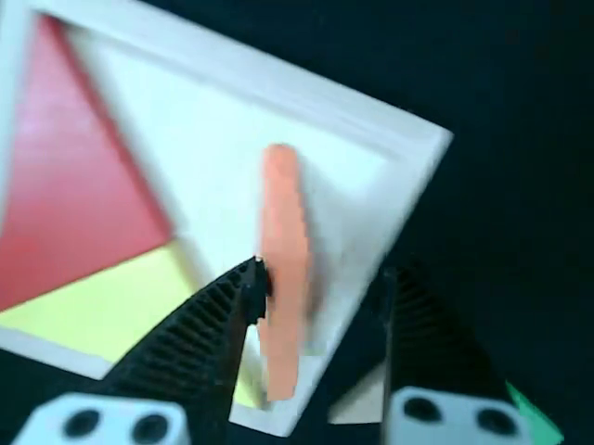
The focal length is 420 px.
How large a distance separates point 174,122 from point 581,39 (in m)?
0.117

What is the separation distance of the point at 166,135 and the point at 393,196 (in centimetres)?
7.1

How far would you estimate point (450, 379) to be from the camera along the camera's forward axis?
0.082m

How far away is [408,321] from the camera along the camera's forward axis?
9.9cm

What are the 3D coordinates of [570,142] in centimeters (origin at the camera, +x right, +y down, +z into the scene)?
(8.3, -2.2, 12.6)

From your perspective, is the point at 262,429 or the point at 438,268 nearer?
the point at 438,268

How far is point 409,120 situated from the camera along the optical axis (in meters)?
0.122

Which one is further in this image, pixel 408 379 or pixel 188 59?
pixel 188 59

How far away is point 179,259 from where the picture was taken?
137 millimetres

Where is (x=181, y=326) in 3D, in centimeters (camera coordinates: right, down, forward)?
(-2.6, 2.6, 9.8)

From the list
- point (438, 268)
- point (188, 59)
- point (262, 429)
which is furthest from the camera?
point (262, 429)

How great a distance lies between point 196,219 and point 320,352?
67 mm

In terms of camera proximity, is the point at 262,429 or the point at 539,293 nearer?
the point at 539,293

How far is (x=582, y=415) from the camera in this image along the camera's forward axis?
16.4cm

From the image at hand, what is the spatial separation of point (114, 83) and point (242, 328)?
0.077m

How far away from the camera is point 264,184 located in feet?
0.416

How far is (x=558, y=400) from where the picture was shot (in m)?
0.161

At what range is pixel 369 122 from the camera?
120mm

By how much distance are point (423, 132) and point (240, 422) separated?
12.5cm

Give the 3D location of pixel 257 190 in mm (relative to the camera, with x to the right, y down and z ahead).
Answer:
(-11, -8, 130)

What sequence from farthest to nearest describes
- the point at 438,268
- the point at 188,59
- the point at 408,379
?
the point at 438,268 → the point at 188,59 → the point at 408,379

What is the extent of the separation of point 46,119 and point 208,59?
0.051 m

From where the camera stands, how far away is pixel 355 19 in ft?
0.378
